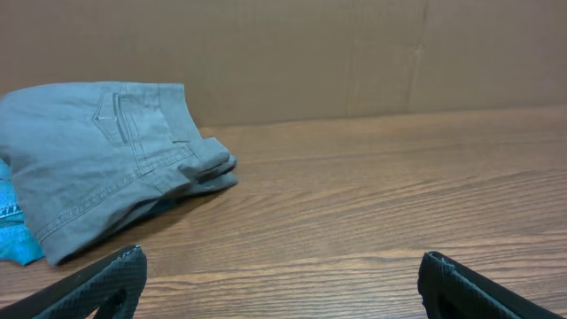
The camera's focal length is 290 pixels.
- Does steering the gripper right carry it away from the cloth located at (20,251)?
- Yes
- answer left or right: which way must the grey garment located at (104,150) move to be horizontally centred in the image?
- Right
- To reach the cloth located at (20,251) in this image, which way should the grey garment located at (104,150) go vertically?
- Down
